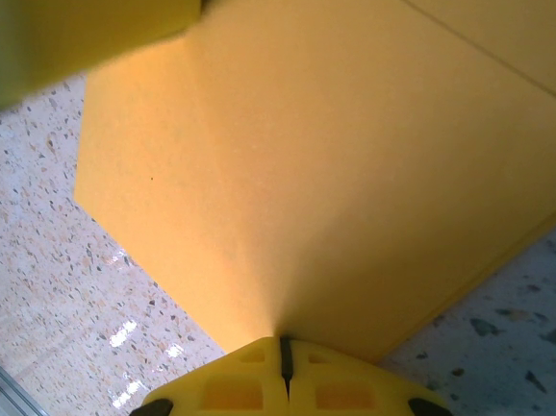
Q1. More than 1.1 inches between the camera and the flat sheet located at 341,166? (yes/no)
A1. yes

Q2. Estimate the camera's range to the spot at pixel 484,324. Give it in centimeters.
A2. Close to 6.2 centimeters.

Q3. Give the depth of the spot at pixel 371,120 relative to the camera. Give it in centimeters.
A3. 5.9 centimeters.

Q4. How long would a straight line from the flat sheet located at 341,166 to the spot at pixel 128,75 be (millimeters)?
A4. I get 54 millimeters.

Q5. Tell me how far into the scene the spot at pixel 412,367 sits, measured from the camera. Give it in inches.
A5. 2.9 inches or so.

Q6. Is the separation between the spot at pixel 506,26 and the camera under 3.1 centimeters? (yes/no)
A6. no

